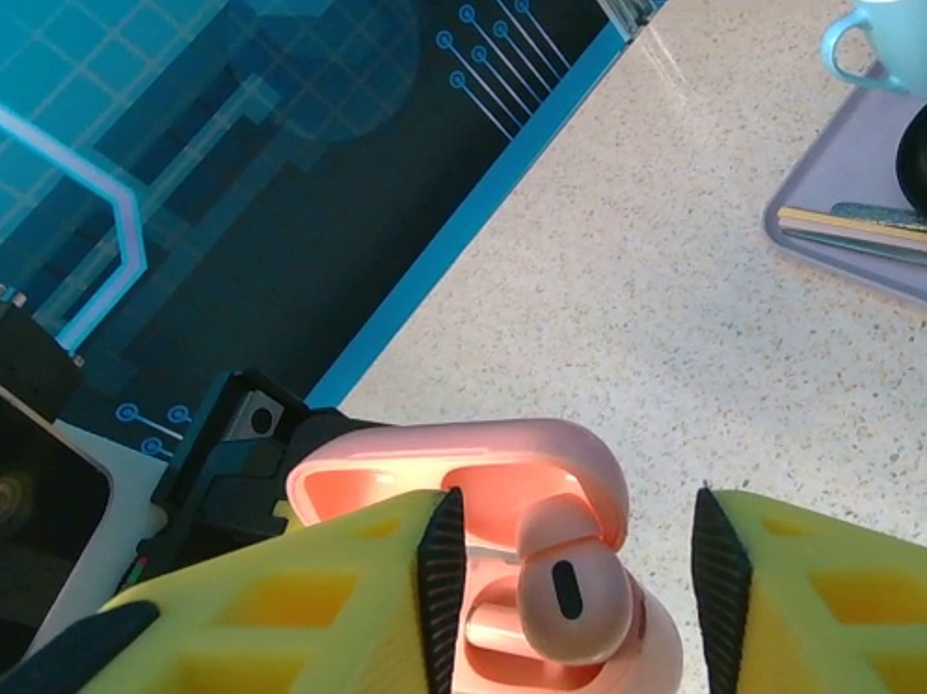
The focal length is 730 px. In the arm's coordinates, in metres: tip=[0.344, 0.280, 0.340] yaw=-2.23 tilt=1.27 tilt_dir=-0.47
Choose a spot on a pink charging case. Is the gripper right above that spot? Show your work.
Pink charging case: pixel (509, 466)
Spot straight below the gripper: (596, 538)
Offset right in the picture ≈ -0.011 m
Offset up in the picture ≈ 0.011 m
Picture right, in the arm's axes = (cos(yaw), sin(yaw)) = (cos(-2.23), sin(-2.23)) = (-0.612, -0.790)
Picture up, in the arm's axes = (-sin(yaw), cos(yaw)) = (0.790, -0.612)
Move = offset right * picture right + offset up * picture up = -0.011 * (-0.612, -0.790) + 0.011 * (0.790, -0.612) = (0.015, 0.002) m
New position = tip + move = (0.344, 0.280) + (0.015, 0.002) = (0.359, 0.282) m
Length of the move = sqrt(0.015^2 + 0.002^2) = 0.015 m
Lined up (within 0.02 m)? 0.015 < 0.02, so yes
